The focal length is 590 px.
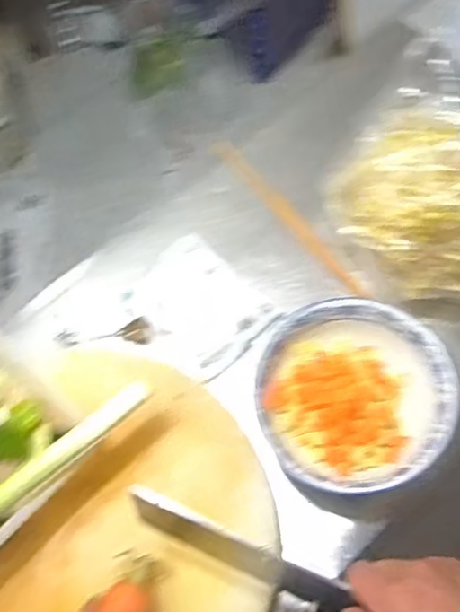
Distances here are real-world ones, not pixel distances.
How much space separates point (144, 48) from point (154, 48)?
35 mm

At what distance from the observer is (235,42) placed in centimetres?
188.0

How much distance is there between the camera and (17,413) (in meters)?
0.66

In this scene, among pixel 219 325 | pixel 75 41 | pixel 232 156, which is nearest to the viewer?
pixel 219 325

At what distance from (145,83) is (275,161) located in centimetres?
128.1

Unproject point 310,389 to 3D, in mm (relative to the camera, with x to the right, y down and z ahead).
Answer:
(88, 91, 635)

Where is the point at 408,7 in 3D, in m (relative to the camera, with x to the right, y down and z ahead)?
(0.656, -1.084, 2.215)

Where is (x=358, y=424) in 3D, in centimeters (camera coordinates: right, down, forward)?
(13.5, 12.5, 60.7)

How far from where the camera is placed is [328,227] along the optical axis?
0.75 m

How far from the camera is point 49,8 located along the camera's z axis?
200.1 centimetres

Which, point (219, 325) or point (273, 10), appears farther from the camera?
point (273, 10)

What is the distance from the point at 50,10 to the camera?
200.7cm

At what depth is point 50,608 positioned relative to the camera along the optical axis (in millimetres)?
594

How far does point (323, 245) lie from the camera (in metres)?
0.76

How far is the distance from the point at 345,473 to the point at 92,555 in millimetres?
277

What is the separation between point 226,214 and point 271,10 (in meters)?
1.33

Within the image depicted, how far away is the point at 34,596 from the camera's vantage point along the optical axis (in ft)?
1.94

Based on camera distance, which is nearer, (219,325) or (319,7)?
(219,325)

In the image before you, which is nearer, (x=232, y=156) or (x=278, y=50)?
(x=232, y=156)

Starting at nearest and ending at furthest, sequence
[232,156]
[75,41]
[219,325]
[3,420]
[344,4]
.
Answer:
1. [3,420]
2. [219,325]
3. [232,156]
4. [344,4]
5. [75,41]

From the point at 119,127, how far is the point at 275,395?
1.60 m

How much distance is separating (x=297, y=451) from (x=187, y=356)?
0.594 ft

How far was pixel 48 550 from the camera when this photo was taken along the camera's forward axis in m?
0.60
